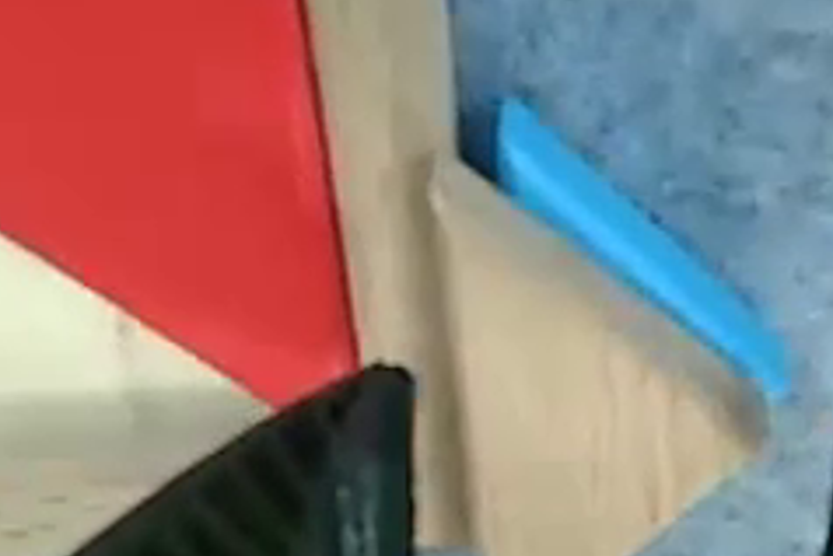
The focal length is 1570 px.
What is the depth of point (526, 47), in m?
0.13
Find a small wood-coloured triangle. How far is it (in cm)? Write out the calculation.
Pixel: (565, 396)
Edges: (462, 410), (740, 376)
Size in pixels = √((740 - 462)² + (410 - 376)²) = 280 px
True size ≈ 2.3 cm
Distance from the camera = focal length × true size / size in pixels = 1570 × 2.3 / 280 = 12.9 cm
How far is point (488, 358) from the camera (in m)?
0.13
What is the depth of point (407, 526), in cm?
11.5
